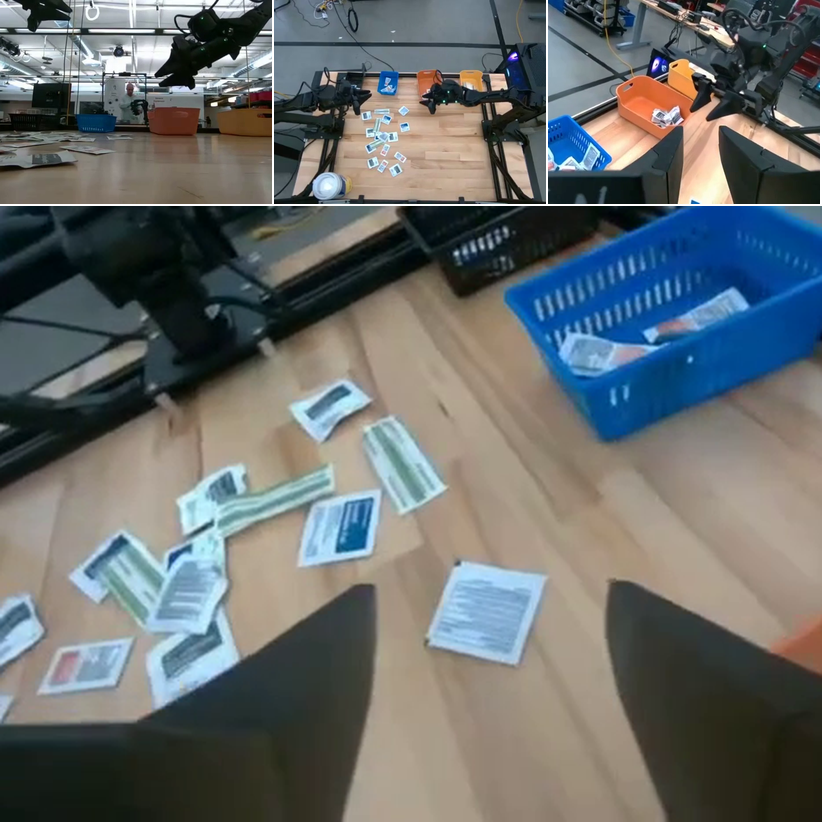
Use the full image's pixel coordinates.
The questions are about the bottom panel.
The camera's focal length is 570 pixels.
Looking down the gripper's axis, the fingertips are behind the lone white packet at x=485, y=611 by 5.8 in.
